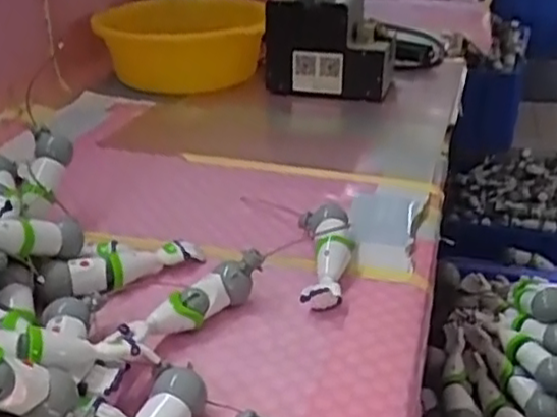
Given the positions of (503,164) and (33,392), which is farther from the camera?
(503,164)

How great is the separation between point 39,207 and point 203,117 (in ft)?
1.533

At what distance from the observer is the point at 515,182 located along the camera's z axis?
214.3cm

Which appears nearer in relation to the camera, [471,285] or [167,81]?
[471,285]

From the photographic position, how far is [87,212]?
76.2 centimetres

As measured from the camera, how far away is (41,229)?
0.609 m

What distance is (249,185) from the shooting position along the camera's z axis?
815 mm

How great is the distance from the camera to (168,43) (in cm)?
123.7

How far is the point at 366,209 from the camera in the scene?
0.814 m

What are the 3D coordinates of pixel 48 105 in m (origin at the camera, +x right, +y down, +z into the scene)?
(-0.346, -0.155, 1.084)

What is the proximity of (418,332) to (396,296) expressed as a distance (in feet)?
0.184

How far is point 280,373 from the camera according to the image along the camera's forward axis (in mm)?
538

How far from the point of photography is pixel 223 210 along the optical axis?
2.562 ft

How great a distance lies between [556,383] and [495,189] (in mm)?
1392

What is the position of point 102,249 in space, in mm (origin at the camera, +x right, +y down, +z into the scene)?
(-160, 38, 658)

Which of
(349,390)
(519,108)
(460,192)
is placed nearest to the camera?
(349,390)

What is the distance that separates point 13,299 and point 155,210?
0.765 ft

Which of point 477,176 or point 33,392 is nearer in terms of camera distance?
point 33,392

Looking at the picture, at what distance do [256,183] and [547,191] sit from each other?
4.951 feet

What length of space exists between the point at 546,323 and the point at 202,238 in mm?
411

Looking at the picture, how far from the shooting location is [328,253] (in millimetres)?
653

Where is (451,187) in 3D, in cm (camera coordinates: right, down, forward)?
(51.9, -6.3, 221.8)

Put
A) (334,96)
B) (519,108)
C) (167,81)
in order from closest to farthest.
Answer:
(334,96) < (167,81) < (519,108)
